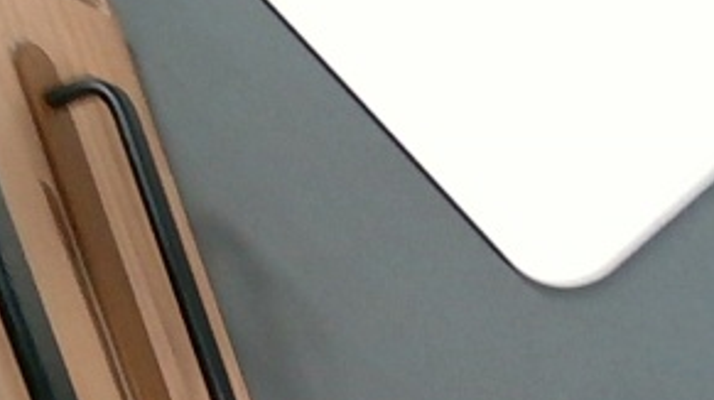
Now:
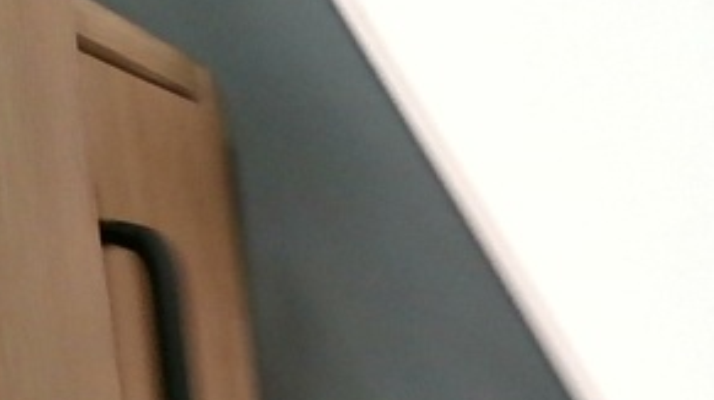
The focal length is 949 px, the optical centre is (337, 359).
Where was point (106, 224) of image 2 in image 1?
[70, 85]
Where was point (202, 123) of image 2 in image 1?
[105, 23]
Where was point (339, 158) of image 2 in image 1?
[212, 30]
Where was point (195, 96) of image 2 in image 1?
[95, 4]
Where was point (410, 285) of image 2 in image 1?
[287, 114]
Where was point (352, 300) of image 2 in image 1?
[246, 136]
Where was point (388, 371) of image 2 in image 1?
[285, 182]
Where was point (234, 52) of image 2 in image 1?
out of view
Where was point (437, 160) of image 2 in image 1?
[286, 16]
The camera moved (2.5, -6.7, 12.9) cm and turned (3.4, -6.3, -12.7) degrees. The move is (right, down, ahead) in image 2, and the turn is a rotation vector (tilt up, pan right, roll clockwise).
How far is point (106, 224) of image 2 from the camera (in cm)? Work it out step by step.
Same point in image 1: (70, 85)
Lens distortion: small
Without the rotation = (70, 85) rotated by (-3.4, 6.3, 12.7) degrees = (240, 111)
Shift in x = 240 - 106 = 134 px
Pixels from centre = 240 - 337 = -97 px
Depth = (focal length · move right - pixels from centre · move ahead) / shift = (949 · 2.5 - (-97) · 12.9) / 134 = (2372.5 - (-1251.3)) / 134 = 3623.8 / 134 = 27.0 cm
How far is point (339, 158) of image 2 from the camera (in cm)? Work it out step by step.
Same point in image 1: (212, 30)
Lens distortion: small
Without the rotation = (212, 30) rotated by (-3.4, 6.3, 12.7) degrees = (385, 85)
Shift in y = 85 - 158 = -73 px
Pixels from centre = 85 - 359 = -274 px
Depth = (focal length · move down - pixels from centre · move ahead) / shift = (949 · (-6.7) - (-274) · 12.9) / (-73) = (-6358.3 - (-3534.6)) / (-73) = -2823.7 / (-73) = 38.7 cm
